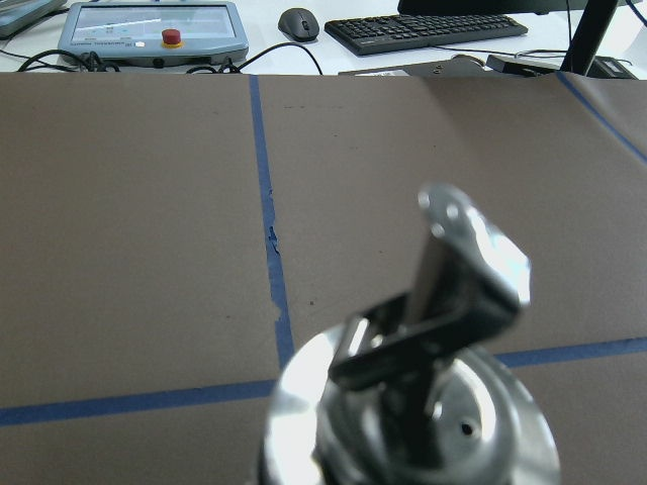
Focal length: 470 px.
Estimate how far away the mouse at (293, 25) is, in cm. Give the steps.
Real size: about 7.8 cm
Opposite edges: (278, 25), (317, 25)
Size in pixels = 317 - 278 = 39 px
Depth = focal length * real size / size in pixels = 470 * 7.8 / 39 = 94.0 cm
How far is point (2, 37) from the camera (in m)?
0.779
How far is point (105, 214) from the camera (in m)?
0.355
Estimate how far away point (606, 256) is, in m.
0.375
